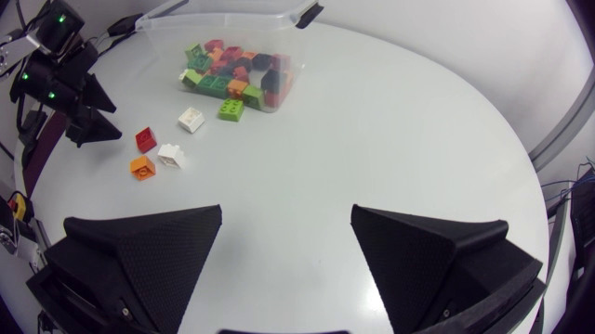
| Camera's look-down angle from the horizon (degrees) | 61° |
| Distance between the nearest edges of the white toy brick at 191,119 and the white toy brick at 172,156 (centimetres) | 4 cm |
